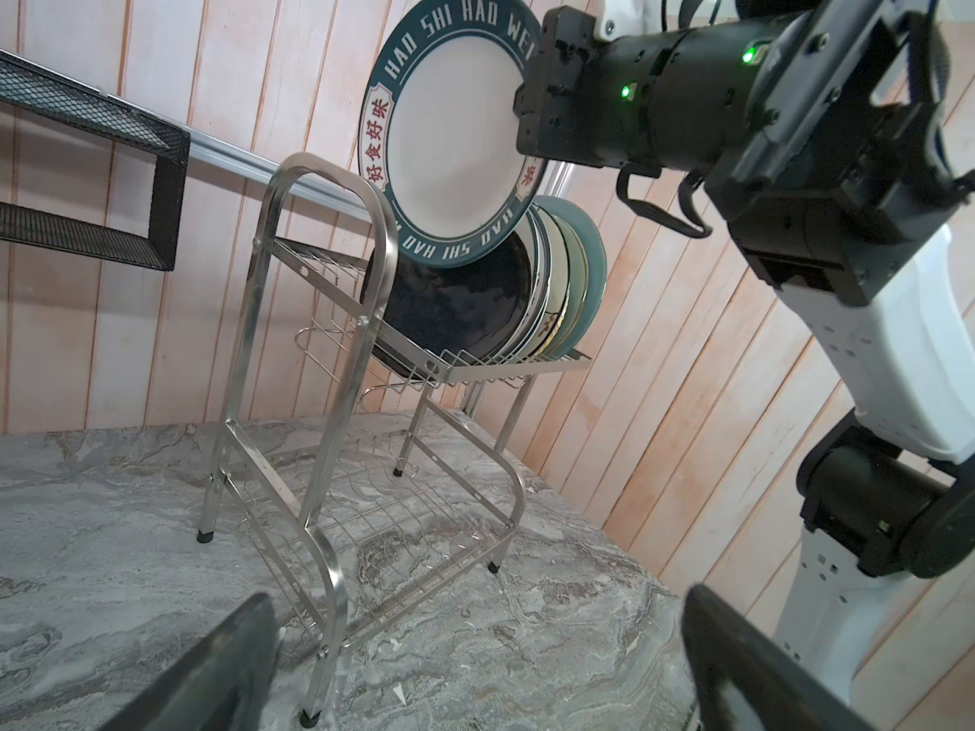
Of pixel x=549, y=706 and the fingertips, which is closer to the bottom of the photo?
pixel x=549, y=706
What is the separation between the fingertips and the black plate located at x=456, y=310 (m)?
0.361 metres
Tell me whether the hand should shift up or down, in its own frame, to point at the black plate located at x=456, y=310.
down
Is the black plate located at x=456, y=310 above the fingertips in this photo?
yes
